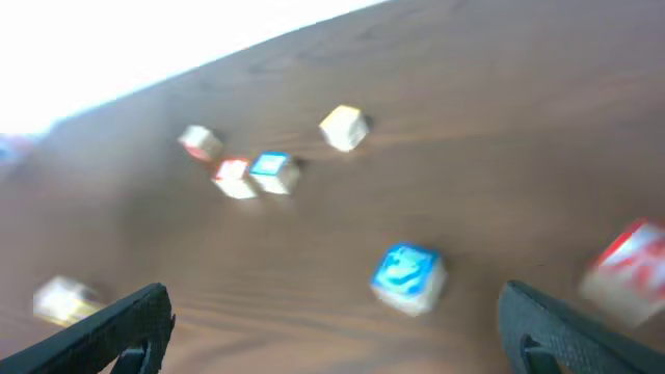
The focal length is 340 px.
Question: Between saying the pale cube at (x=200, y=140) is on the photo's right and saying it is on the photo's left, which is the mistake, the second or the first?
Answer: the first

Question: In the camera's view, which direction should the gripper travel to reach the block at (x=275, y=171), left or right?
Answer: left

